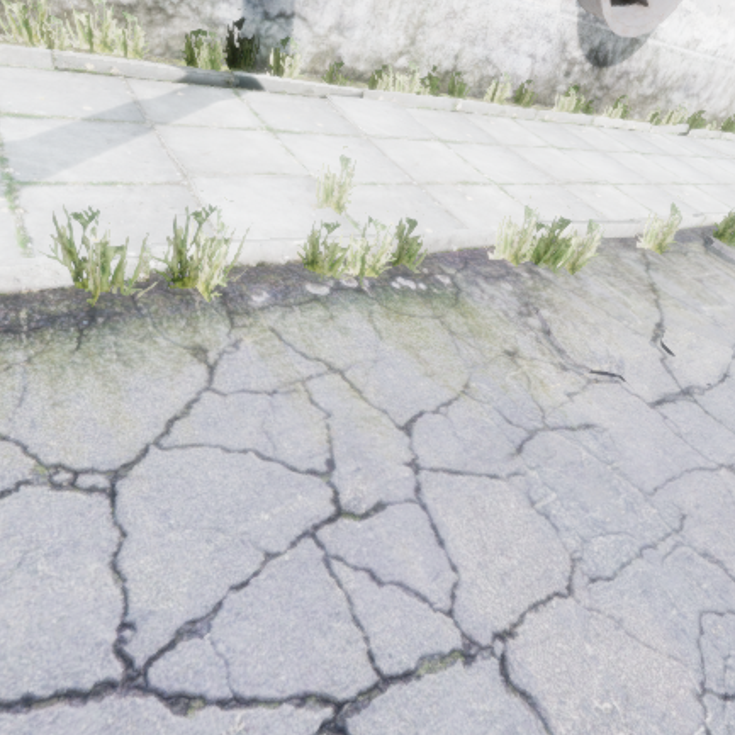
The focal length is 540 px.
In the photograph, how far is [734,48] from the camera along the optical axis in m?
9.83

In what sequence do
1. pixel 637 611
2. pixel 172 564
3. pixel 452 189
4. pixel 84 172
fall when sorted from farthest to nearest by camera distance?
pixel 452 189, pixel 84 172, pixel 637 611, pixel 172 564

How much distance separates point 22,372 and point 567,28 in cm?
864

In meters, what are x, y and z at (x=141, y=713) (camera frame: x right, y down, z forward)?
(-0.61, 0.95, 1.67)

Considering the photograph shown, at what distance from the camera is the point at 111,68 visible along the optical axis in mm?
4937

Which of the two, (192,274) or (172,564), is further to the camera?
(192,274)

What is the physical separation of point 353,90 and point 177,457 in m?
5.21

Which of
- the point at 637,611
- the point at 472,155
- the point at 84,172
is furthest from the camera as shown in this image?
the point at 472,155

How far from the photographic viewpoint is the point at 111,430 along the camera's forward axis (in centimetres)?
231

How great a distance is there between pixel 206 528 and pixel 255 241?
5.81 feet

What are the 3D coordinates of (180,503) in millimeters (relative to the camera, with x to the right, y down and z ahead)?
(-671, 488, 2140)

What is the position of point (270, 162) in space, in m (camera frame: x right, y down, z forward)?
(-0.75, -1.66, 4.34)

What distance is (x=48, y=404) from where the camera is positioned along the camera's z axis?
233cm

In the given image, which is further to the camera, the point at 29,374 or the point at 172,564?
the point at 29,374

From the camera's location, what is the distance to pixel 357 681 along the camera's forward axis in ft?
5.96

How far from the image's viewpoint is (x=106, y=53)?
17.6 feet

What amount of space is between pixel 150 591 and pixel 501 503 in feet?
4.61

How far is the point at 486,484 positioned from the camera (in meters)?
2.49

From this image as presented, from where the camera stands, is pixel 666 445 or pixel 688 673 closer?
pixel 688 673

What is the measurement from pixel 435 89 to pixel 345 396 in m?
5.73

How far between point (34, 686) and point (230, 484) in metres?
0.79

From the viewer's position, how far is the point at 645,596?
87.9 inches

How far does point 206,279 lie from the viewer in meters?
3.14
